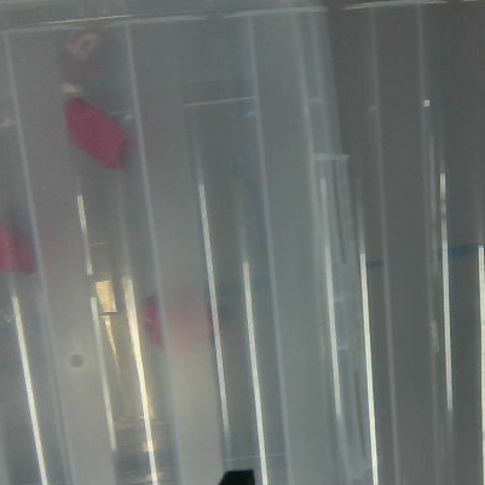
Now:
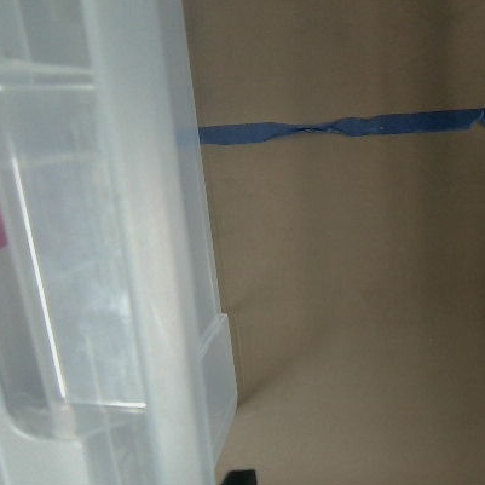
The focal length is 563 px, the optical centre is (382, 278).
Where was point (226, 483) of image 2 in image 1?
on the gripper
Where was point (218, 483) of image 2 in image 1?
out of view
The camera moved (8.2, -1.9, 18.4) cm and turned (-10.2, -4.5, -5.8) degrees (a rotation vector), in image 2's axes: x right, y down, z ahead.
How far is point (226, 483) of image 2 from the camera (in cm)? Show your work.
Match in image 1: it moves with the camera, so can't triangulate
Depth ≈ 13.8 cm
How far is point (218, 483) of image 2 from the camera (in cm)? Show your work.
Match in image 1: out of view, so can't triangulate
Depth ≈ 36.7 cm
